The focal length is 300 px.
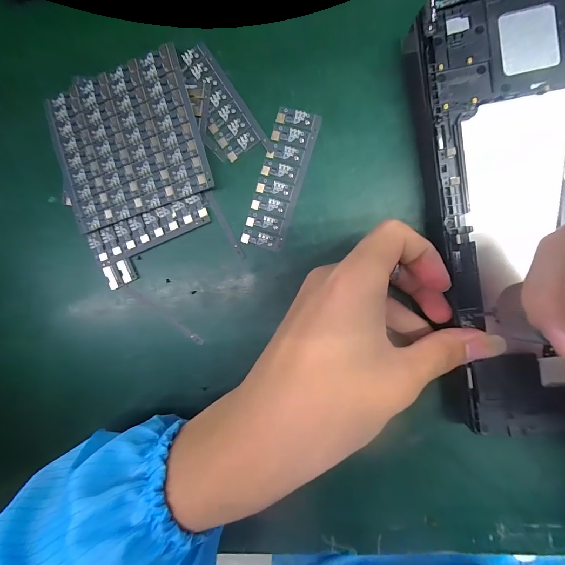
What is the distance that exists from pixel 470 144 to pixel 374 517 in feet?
0.818

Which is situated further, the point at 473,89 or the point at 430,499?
the point at 430,499

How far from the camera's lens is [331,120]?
205 mm

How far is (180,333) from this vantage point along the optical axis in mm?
224

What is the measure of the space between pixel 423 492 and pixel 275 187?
0.234m

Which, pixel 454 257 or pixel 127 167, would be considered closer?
pixel 454 257

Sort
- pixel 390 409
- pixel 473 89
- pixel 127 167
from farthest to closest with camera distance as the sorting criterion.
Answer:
pixel 127 167
pixel 473 89
pixel 390 409

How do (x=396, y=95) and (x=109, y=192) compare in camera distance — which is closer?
(x=396, y=95)

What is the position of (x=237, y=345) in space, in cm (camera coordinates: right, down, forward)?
(-3.3, 4.7, 22.1)

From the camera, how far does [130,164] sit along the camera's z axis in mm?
220

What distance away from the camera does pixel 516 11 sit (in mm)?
163

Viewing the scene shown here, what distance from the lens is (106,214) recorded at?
0.224 meters

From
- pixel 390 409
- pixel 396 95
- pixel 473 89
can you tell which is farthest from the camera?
pixel 396 95

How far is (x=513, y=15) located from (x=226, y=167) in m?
0.184

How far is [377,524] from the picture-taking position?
0.211 meters

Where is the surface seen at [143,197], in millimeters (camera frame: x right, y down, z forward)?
(-101, -62, 219)

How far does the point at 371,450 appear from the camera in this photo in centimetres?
21.4

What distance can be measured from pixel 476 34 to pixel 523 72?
0.033 metres

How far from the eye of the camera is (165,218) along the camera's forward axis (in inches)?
8.72

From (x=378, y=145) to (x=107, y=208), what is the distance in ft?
0.654

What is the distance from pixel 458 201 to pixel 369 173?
0.059 metres

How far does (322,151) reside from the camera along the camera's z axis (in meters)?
0.206

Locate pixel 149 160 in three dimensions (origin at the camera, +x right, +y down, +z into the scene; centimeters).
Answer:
(-9.6, -8.8, 21.7)
